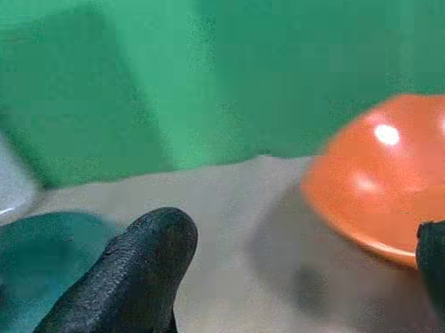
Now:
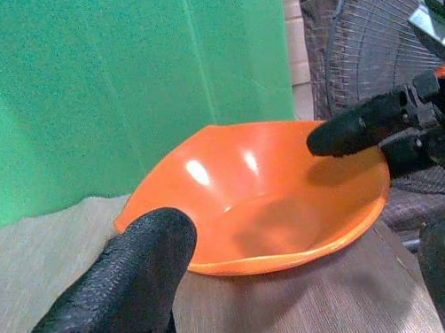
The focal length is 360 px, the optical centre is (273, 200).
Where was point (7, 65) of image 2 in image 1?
[217, 14]
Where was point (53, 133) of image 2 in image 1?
[242, 86]
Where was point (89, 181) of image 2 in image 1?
[264, 137]
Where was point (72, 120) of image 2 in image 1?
[261, 75]
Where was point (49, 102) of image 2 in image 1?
[245, 54]
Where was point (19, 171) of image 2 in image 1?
[207, 119]
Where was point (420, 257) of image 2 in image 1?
on the gripper
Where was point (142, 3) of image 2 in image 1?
out of view
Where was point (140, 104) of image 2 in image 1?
[331, 62]
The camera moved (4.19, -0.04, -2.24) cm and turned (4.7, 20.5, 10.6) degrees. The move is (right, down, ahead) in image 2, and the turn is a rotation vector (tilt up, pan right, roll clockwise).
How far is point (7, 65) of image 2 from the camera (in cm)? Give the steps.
In image 1: (217, 14)
Lens distortion: small
With the camera's turn undone = (217, 14) rotated by (-4.7, -20.5, -10.6) degrees = (40, 53)
Parallax in x = 40 - 7 = 33 px
Pixels from centre = 40 - 273 = -233 px
Depth = (focal length * move right - pixels from centre * move ahead) / parallax = (360 * 4.19 - (-233) * (-2.24)) / 33 = (1508.4 - 521.92) / 33 = 986.48 / 33 = 29.9 cm
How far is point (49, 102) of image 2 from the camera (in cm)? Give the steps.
In image 1: (245, 54)
Lens distortion: small
With the camera's turn undone = (245, 54) rotated by (-4.7, -20.5, -10.6) degrees = (82, 94)
Parallax in x = 82 - 49 = 33 px
Pixels from centre = 82 - 273 = -191 px
Depth = (focal length * move right - pixels from centre * move ahead) / parallax = (360 * 4.19 - (-191) * (-2.24)) / 33 = (1508.4 - 427.84) / 33 = 1080.56 / 33 = 32.7 cm
